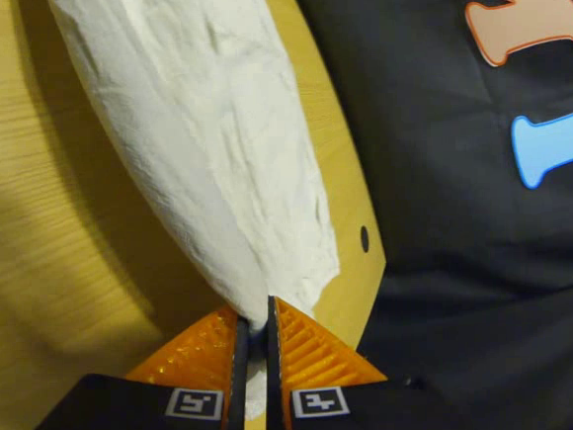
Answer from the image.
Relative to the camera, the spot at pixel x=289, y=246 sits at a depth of 28.4 cm.
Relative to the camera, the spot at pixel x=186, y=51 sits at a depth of 19.7 cm.
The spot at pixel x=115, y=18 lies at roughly 8.3 cm from the camera.
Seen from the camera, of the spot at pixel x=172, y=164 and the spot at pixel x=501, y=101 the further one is the spot at pixel x=501, y=101.
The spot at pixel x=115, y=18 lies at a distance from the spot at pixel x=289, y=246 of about 24.0 cm.
